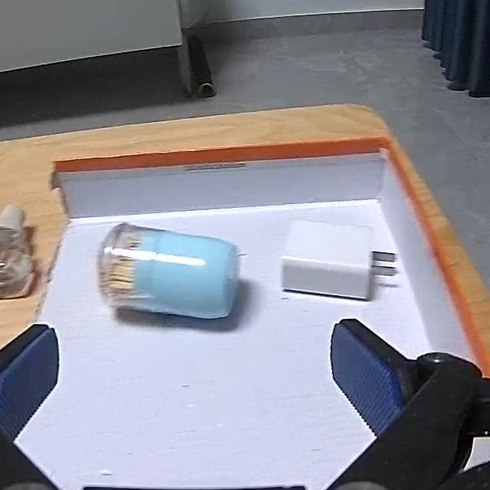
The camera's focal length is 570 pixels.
Move the small jar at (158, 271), not the camera: which way, horizontally, gets it centred in the image?
right

The gripper's maximum opening is 6 cm. Is the small jar too wide to go between the fingers? (Y/N)
N

